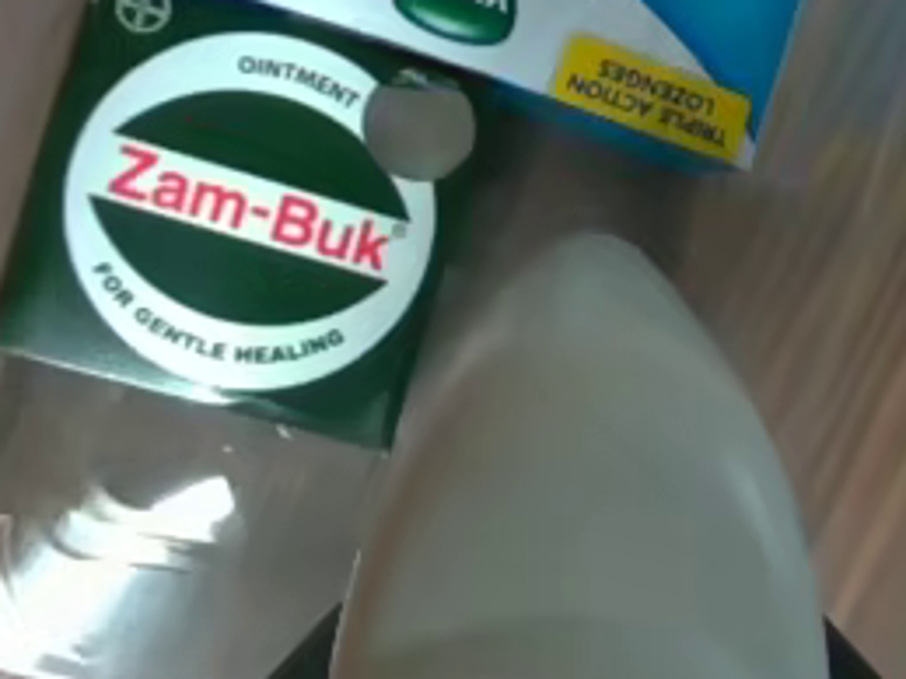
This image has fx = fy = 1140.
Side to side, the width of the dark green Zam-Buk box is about 6.2 cm.
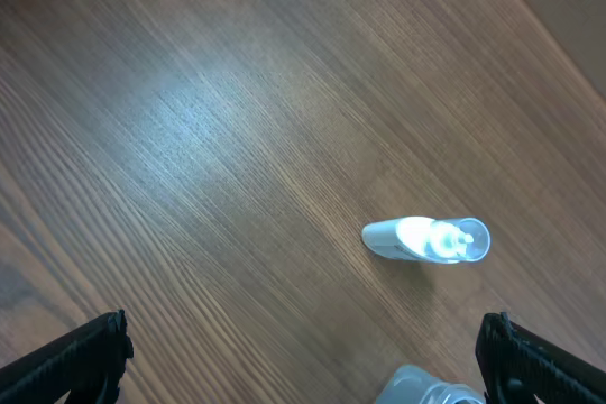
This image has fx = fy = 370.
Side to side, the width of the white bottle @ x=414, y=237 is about 3.3 cm.
